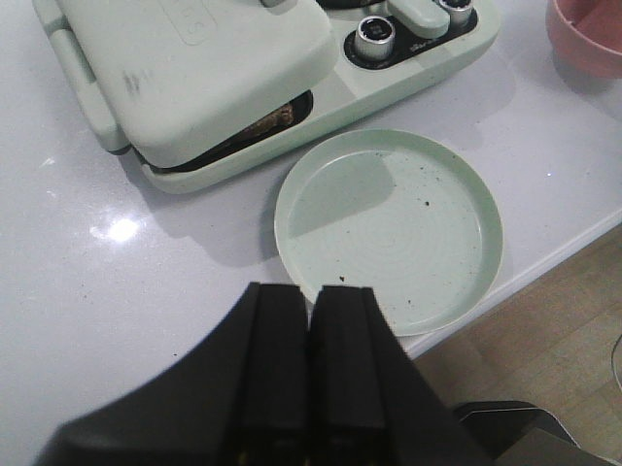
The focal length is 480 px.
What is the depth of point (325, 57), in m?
0.332
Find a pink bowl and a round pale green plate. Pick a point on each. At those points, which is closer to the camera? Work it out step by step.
Pink bowl: pixel (586, 23), depth ≈ 50.1 cm
Round pale green plate: pixel (383, 211), depth ≈ 40.7 cm
Depths: 40.7 < 50.1
Closer to the camera: round pale green plate
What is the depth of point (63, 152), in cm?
42.9
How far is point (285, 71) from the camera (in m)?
0.325
